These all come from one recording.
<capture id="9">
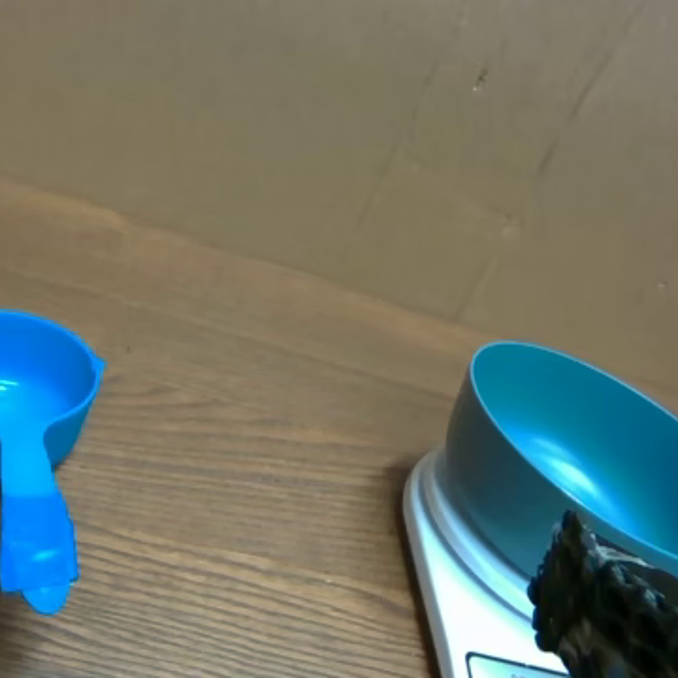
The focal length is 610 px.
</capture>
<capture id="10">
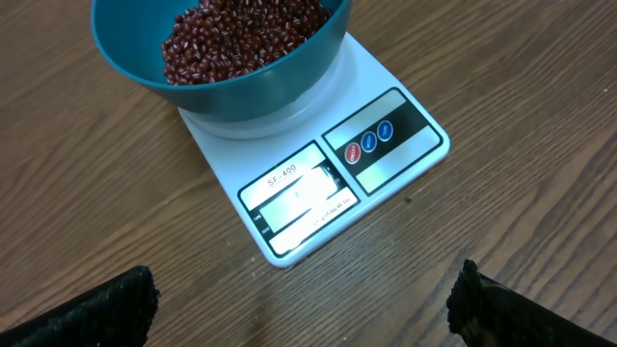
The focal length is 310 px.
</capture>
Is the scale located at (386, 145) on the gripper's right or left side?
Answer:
Right.
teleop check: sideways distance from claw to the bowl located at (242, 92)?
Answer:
Left: 3.5 centimeters.
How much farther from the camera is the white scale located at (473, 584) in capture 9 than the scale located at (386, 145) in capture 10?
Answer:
9.1 centimeters.
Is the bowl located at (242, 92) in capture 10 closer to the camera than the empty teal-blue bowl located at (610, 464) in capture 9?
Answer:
Yep.
